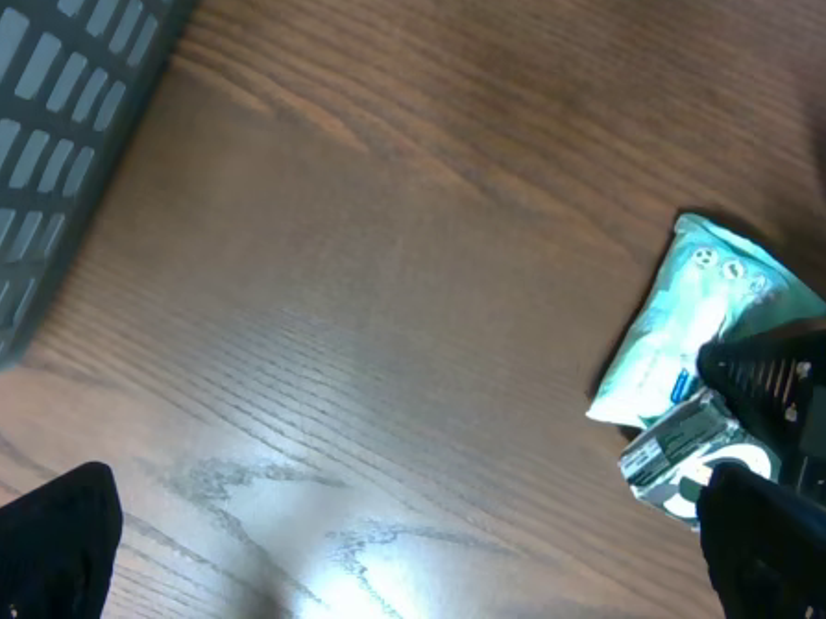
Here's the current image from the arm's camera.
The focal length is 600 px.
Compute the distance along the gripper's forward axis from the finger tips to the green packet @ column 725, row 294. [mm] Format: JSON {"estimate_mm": 207}
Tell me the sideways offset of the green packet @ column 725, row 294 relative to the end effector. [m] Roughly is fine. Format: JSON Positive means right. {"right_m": 0.17}
